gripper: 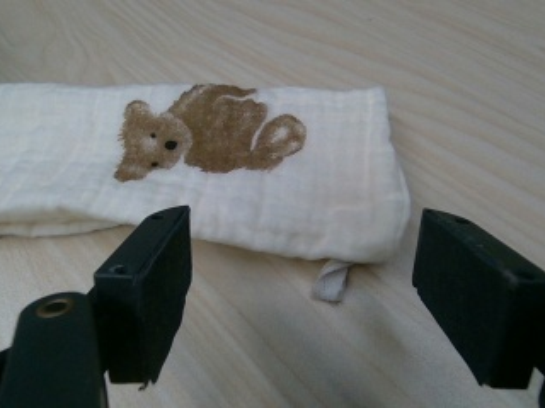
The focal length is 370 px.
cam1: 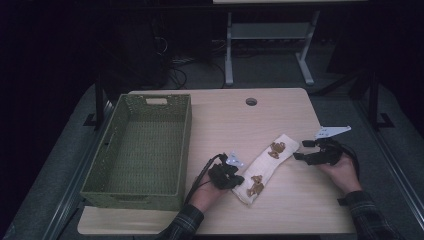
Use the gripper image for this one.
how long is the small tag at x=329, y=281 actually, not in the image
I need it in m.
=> 0.015m
